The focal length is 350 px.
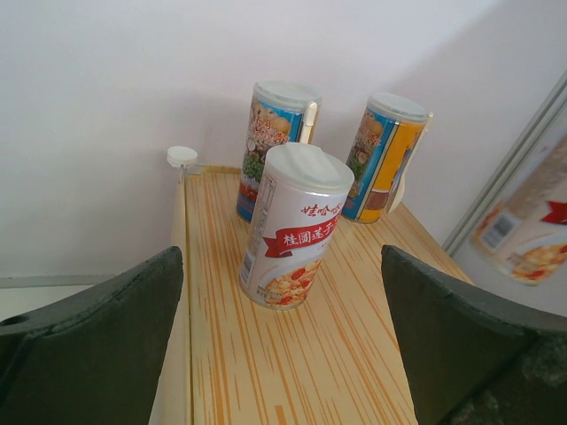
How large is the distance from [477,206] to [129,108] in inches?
32.05

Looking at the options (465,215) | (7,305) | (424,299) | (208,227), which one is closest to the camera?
(424,299)

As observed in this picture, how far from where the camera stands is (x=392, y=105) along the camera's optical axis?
359 mm

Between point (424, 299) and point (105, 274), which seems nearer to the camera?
point (424, 299)

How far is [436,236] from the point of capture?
0.913 metres

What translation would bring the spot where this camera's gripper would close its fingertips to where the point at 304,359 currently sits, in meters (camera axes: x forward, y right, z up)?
(0.100, 0.015, -0.088)

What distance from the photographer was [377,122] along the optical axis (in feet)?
1.190

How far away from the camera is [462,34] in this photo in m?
0.564

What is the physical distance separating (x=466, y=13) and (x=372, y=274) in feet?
1.538

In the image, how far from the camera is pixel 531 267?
0.860 feet

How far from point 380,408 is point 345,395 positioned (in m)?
0.024

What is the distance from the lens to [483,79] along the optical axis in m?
0.634

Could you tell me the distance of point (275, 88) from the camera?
0.312m

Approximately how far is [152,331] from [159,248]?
0.559m

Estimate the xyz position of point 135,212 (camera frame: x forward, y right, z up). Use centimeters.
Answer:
(57.9, -25.4, 0.0)

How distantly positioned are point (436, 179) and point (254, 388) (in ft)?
2.227

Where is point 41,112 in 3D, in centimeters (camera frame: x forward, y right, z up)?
(44.3, -31.8, 13.2)

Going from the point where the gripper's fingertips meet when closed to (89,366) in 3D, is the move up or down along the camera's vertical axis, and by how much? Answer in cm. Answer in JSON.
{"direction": "down", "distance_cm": 1.7}

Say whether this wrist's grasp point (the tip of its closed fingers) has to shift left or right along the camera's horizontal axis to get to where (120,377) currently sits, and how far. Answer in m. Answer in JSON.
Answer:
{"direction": "left", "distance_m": 0.043}

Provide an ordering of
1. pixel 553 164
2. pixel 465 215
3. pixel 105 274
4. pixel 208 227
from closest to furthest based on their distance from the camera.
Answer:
pixel 553 164 < pixel 208 227 < pixel 105 274 < pixel 465 215

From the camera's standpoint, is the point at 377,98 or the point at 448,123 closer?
the point at 377,98

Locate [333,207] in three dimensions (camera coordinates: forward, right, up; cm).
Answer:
(24.0, 3.3, 0.4)

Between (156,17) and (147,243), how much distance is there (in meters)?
0.372

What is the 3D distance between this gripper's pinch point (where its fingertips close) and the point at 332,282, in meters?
0.190

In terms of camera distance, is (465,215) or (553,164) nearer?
(553,164)

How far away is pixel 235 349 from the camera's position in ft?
0.790

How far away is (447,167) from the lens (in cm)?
75.6
